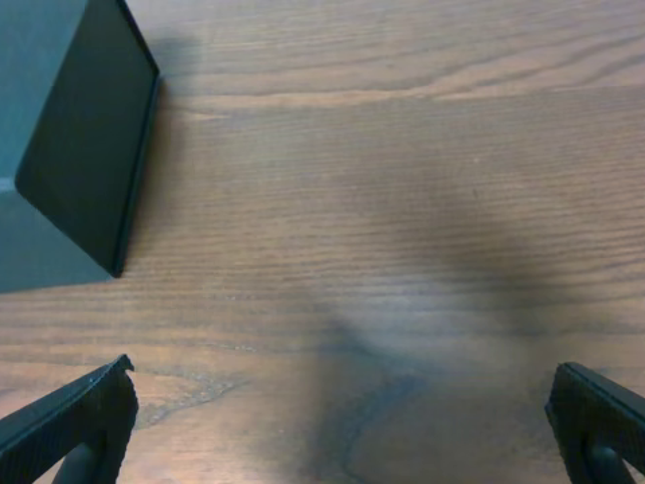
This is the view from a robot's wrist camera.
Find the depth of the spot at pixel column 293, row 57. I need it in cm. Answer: 33.2
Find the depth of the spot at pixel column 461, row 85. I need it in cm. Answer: 29.2
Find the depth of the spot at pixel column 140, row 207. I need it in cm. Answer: 26.7
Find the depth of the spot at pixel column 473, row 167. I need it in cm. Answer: 25.3
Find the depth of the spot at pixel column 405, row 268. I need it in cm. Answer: 22.3
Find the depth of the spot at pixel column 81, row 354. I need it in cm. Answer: 21.9
